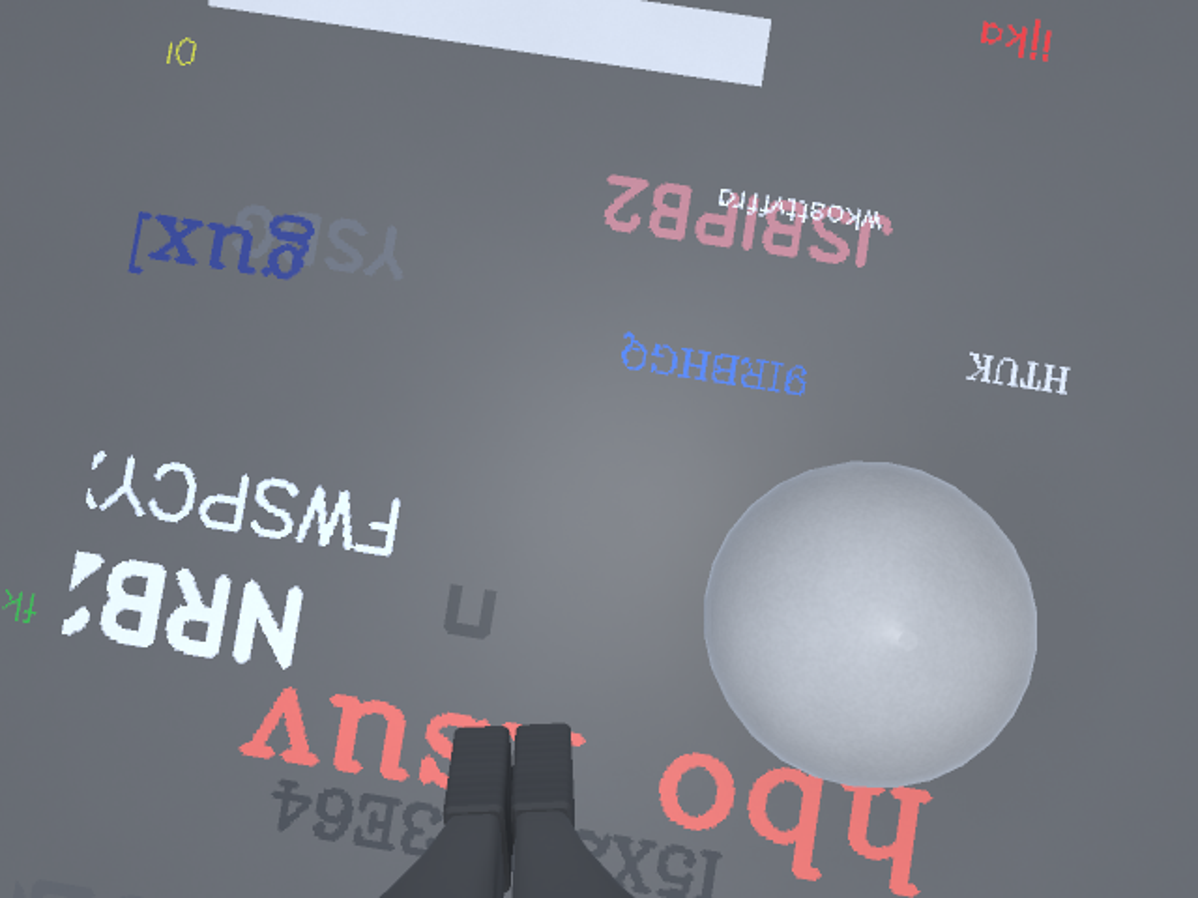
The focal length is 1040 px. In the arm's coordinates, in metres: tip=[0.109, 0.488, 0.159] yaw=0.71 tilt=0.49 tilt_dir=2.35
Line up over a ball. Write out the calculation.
Ball: pixel (871, 623)
Spot straight below the gripper: (553, 670)
Gap right in the picture: about 0.053 m
Gap up in the picture: about 0.014 m
Picture right, in the arm's axes = (cos(yaw), sin(yaw)) = (cos(0.71), sin(0.71)) = (0.758, 0.652)
Picture up, in the arm's axes = (-sin(yaw), cos(yaw)) = (-0.652, 0.758)
Move = gap right * picture right + gap up * picture up = 0.053 * (0.758, 0.652) + 0.014 * (-0.652, 0.758) = (0.031, 0.045) m
Target = tip + move = (0.109, 0.488) + (0.031, 0.045) = (0.140, 0.533) m
Length of the move = sqrt(0.031^2 + 0.045^2) = 0.055 m
Lined up already (within 0.02 m)? 0.055 >= 0.02, so no
